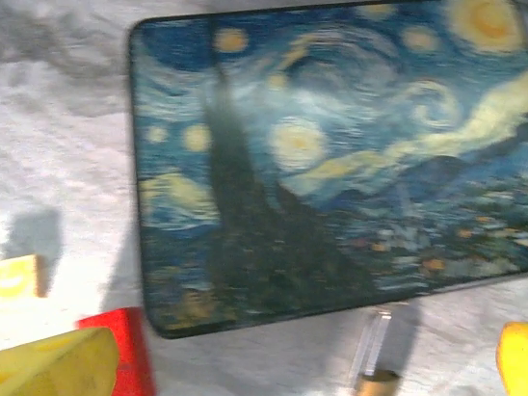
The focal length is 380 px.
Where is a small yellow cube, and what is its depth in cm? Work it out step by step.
Position in the image: (11, 277)
Opposite edges: (12, 258), (19, 299)
Size in the image = sqrt((19 - 12)**2 + (299 - 258)**2) = 42 px
True size ~ 2.7 cm
Depth = focal length * true size / size in the image = 380 * 2.7 / 42 = 24.4 cm
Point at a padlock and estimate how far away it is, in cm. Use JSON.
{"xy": [377, 390], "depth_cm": 23.4}
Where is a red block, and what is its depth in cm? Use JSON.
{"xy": [132, 359], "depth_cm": 22.3}
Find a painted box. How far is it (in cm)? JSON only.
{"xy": [353, 146], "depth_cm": 20.5}
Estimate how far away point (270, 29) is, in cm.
21.9
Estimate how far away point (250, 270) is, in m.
0.185
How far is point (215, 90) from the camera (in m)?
0.207
